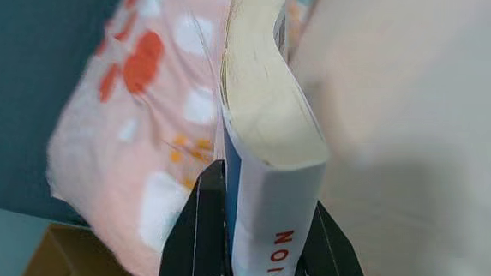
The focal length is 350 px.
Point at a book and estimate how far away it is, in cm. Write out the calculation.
Pixel: (274, 142)
Edges: (225, 159), (327, 154)
Size in pixels = √((327 − 225)² + (159 − 154)²) = 102 px
True size ≈ 1.8 cm
Depth = focal length × true size / size in pixels = 350 × 1.8 / 102 = 6.2 cm
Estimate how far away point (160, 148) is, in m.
0.37
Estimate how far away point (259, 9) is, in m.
0.09
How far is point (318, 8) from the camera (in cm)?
41.5
